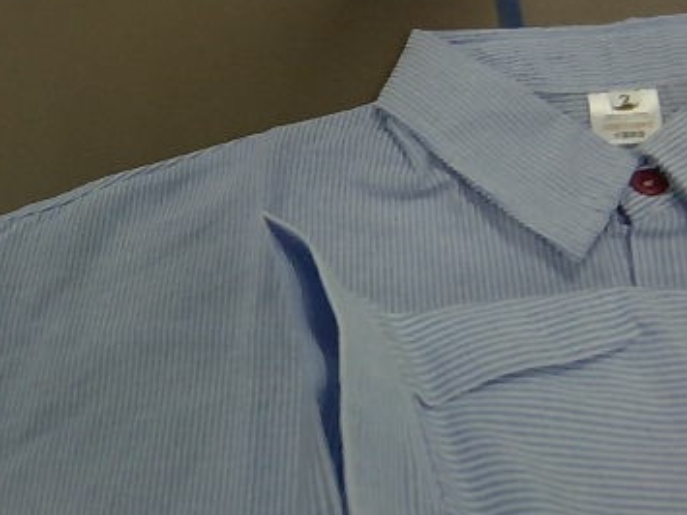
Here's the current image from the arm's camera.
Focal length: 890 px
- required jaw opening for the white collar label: 2.7cm
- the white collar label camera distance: 35.5cm
